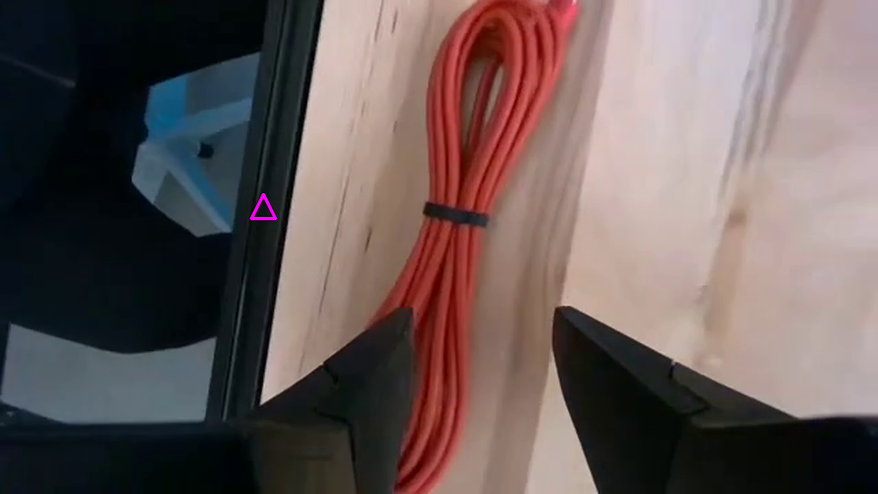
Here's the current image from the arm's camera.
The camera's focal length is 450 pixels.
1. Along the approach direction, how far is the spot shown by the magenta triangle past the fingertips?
1.9 inches
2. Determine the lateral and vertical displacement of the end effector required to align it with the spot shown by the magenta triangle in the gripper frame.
left: 2.9 inches, up: 0.6 inches
